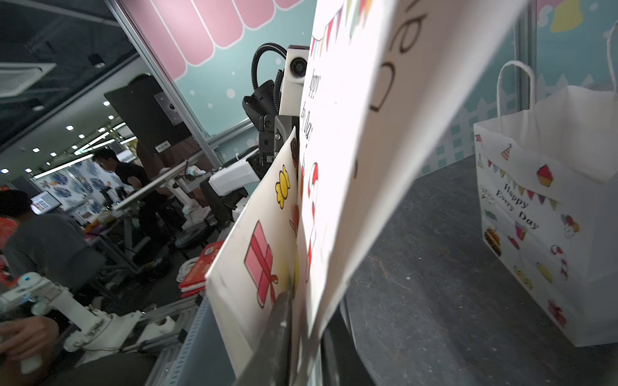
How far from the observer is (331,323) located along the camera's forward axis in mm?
68

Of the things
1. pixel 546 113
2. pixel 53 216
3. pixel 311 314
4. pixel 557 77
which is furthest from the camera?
pixel 53 216

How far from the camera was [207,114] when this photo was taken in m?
0.730

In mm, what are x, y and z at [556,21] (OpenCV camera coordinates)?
(654, -399, 559)

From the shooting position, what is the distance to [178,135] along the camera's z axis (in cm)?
83.9

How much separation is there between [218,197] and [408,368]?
516mm

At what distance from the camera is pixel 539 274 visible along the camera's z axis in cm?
33.8

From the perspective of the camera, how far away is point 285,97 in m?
0.276

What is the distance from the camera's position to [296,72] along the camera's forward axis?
258 millimetres

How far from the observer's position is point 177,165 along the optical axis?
2.794 ft

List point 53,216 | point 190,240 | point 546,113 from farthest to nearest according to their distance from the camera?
point 53,216 > point 190,240 > point 546,113

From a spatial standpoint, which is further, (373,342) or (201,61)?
(201,61)

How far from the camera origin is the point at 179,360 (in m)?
0.601

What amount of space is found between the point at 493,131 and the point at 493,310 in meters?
0.293

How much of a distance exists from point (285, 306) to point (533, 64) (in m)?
0.971

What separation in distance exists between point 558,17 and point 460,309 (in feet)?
2.392

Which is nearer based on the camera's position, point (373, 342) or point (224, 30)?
point (373, 342)

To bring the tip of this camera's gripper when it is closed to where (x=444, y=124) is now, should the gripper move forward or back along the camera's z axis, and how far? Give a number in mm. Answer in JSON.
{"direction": "back", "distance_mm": 47}

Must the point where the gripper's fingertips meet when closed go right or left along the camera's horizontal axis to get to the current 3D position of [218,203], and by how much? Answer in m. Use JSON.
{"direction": "left", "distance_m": 0.224}

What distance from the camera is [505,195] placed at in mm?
352

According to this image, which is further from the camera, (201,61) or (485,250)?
(201,61)

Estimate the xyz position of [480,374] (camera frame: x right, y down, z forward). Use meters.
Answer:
(0.270, 0.269, 0.332)

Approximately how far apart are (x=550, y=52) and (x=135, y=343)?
59.89 inches

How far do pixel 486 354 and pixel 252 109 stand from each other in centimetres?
51.8

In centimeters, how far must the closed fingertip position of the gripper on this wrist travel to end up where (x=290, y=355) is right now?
3.3

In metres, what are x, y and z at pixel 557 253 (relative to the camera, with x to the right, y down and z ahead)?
(0.330, 0.082, 0.282)

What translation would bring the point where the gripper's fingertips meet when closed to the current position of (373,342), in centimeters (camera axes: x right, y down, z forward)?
(13.7, 23.8, 33.4)
